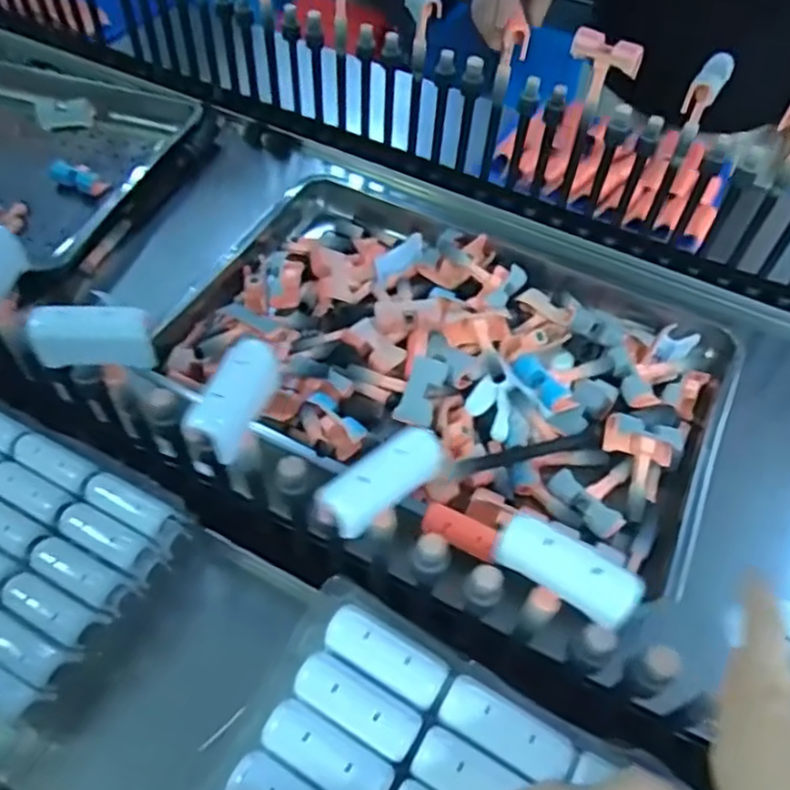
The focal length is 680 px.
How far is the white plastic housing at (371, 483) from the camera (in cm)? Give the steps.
Endpoints: (323, 524), (435, 435)
Actual span ≈ 8.4 cm
Span in pixels = √((435 - 323)² + (524 - 435)²) = 143 px
Depth = focal length × actual span / span in pixels = 680 × 8.4 / 143 = 39.9 cm
